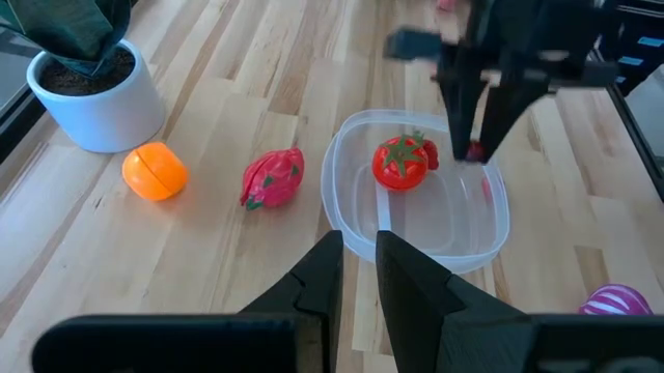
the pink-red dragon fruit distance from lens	0.301 m
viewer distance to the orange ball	0.290 m
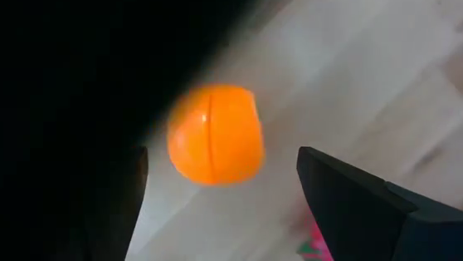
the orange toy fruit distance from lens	0.122 m
